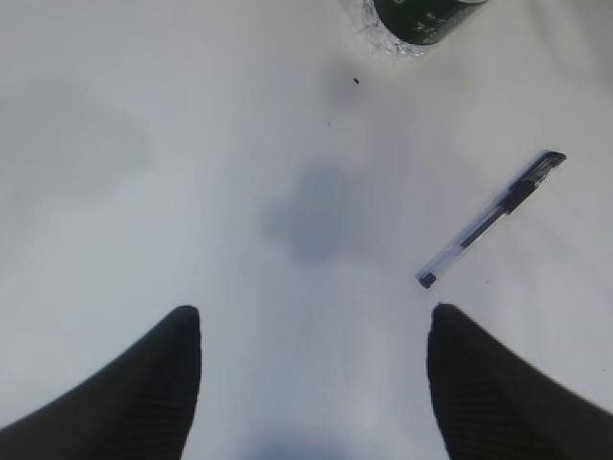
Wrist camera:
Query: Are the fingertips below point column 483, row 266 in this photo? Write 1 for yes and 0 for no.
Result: 1
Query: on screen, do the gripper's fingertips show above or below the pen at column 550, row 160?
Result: below
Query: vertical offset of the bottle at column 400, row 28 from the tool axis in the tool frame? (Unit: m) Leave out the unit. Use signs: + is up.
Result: +0.075
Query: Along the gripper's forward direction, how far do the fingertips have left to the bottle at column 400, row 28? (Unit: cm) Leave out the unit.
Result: 21.2
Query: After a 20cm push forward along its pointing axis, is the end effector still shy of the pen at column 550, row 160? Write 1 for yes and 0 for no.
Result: 1
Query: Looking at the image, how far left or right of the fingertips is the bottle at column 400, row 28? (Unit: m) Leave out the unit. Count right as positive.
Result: +0.054
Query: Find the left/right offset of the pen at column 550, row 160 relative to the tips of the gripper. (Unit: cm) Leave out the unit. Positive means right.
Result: +17.8
